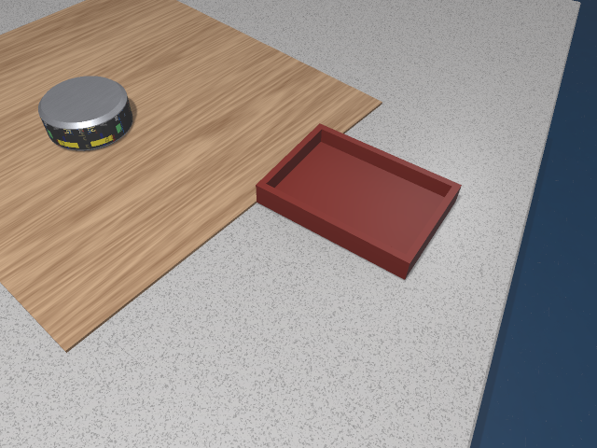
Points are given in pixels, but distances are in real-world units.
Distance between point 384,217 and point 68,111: 12 in
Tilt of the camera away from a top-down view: 41°
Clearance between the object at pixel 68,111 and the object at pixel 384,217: 6 in
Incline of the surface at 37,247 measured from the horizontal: 0°
